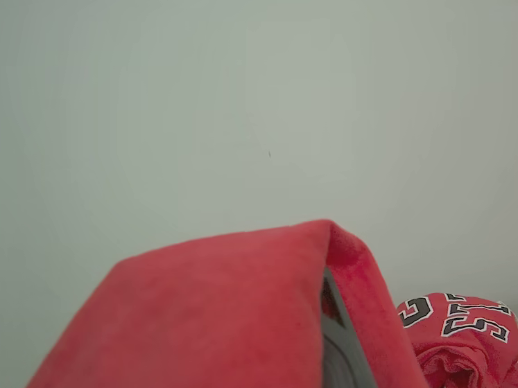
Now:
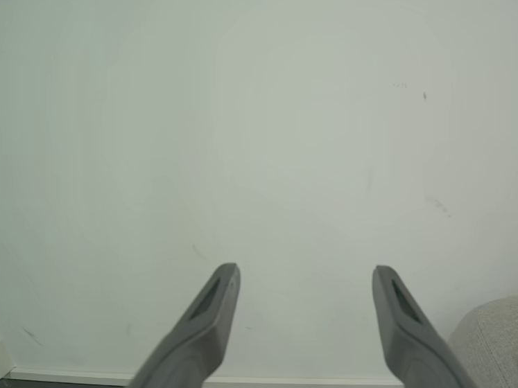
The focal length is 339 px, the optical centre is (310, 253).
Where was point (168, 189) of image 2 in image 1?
[24, 224]
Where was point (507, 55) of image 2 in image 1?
[336, 128]
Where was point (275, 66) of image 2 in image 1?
[137, 117]
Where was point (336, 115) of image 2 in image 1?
[196, 164]
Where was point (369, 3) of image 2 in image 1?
[221, 74]
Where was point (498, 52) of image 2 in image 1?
[328, 125]
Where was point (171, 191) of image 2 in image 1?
[28, 226]
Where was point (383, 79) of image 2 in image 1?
[236, 137]
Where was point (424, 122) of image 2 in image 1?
[273, 175]
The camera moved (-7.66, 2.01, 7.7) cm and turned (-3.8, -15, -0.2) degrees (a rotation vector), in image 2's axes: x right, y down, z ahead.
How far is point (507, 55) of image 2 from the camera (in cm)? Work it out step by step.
In image 1: (336, 128)
Lens distortion: too large to triangulate
Depth ~ 43.9 cm
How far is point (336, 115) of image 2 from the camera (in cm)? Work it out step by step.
In image 1: (196, 164)
Lens distortion: small
Without the rotation = (196, 164) rotated by (3.8, 15, 0.2) degrees = (288, 144)
Shift in x = 288 - 336 = -48 px
Pixels from centre = 288 - 310 = -22 px
Depth = (focal length * move right - pixels from centre * move ahead) / shift = (339 * (-7.66) - (-22) * 7.7) / (-48) = (-2596.74 - (-169.4)) / (-48) = -2427.34 / (-48) = 50.6 cm
